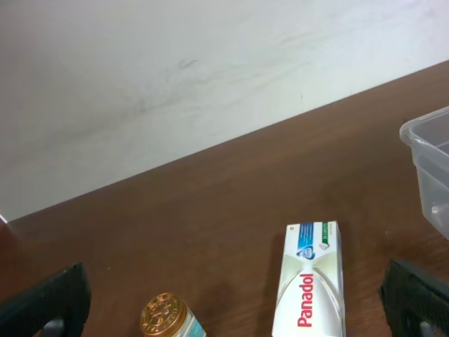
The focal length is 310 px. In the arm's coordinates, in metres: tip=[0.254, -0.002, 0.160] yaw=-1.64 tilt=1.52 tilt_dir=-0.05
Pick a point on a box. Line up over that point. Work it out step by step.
Box: pixel (309, 308)
Where the gripper would land: below the image
Offset right in the image ≈ 0.009 m
Offset up in the image ≈ 0.084 m
Image right, in the arm's axes = (cos(yaw), sin(yaw)) = (cos(-1.64), sin(-1.64)) = (-0.069, -0.998)
Image up, in the arm's axes = (-sin(yaw), cos(yaw)) = (0.998, -0.069)
Move = offset right × image right + offset up × image up = 0.009 × (-0.069, -0.998) + 0.084 × (0.998, -0.069) = (0.083, -0.015) m
New position = tip + move = (0.254, -0.002) + (0.083, -0.015) = (0.337, -0.017) m
Distance to move = √(0.083² + (-0.015)²) = 0.084 m
Lined up already (within 0.02 m)? 0.084 ≥ 0.02, so no
